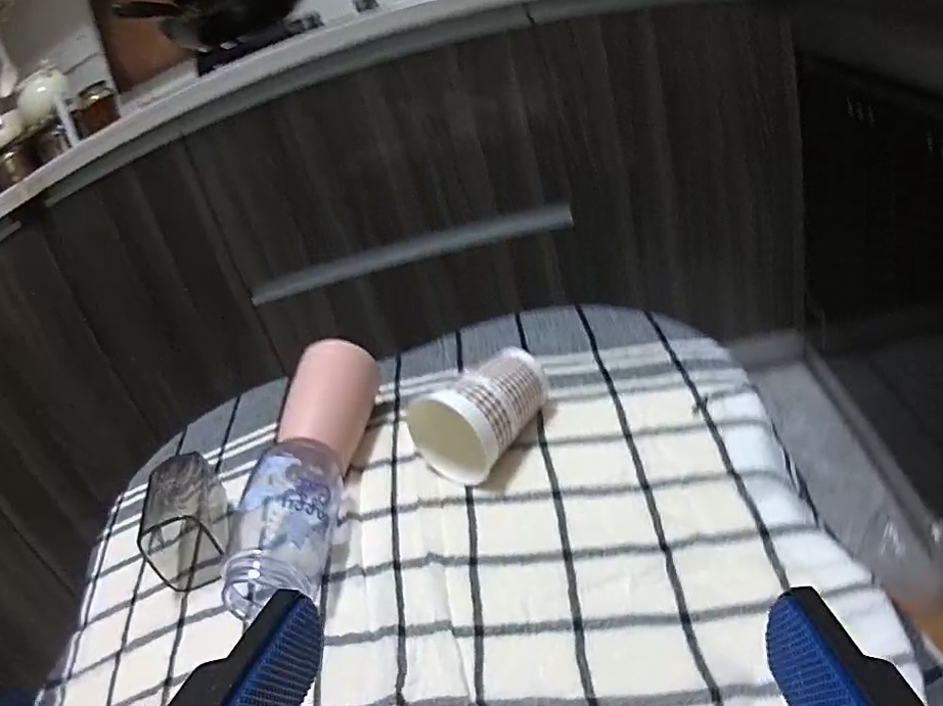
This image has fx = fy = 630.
<question>Of the checked cloth and the pink-capped bottle, which sits deeper in the scene?</question>
<answer>pink-capped bottle</answer>
<question>The paper cup width, in millimeters? Digits only.</question>
<answer>62</answer>
<question>What's the camera's distance to the paper cup, in millimeters? Digits only.</question>
<answer>407</answer>
